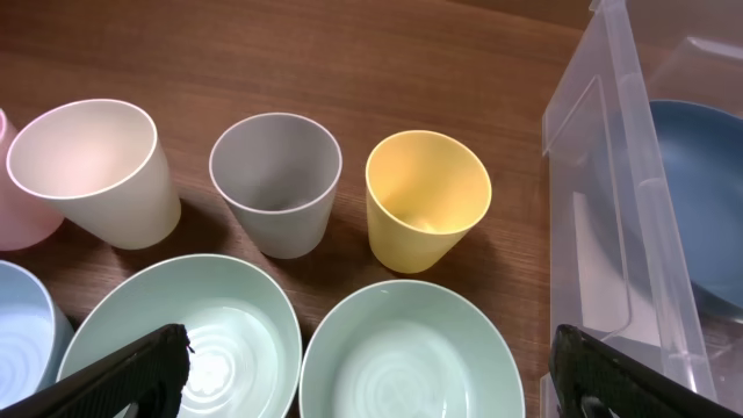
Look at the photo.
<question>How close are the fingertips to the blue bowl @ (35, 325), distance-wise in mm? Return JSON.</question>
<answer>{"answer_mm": 260}</answer>
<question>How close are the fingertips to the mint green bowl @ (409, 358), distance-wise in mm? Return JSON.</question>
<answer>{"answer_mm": 169}</answer>
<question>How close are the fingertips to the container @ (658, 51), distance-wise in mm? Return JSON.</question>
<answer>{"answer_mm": 384}</answer>
